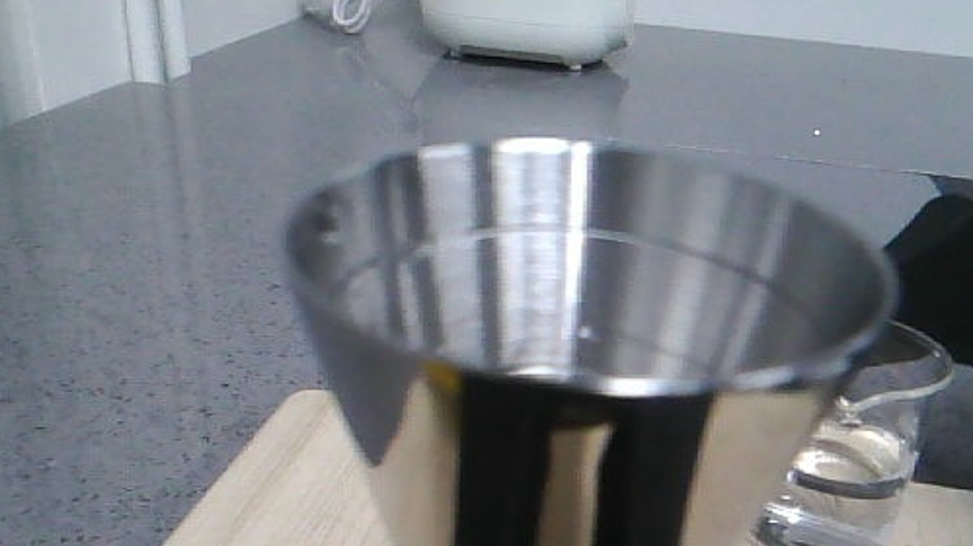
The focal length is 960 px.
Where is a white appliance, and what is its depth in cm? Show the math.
Pixel: (568, 16)
Endpoints: (424, 18), (632, 18)
Size in the image = 632 - 424 = 208 px
Actual size ≈ 20.2 cm
Depth = focal length * actual size / size in the image = 960 * 20.2 / 208 = 93.2 cm
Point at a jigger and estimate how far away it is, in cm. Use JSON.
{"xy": [585, 346], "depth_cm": 9.5}
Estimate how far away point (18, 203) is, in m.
0.52
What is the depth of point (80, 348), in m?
0.39
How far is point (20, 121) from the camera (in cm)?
63.8
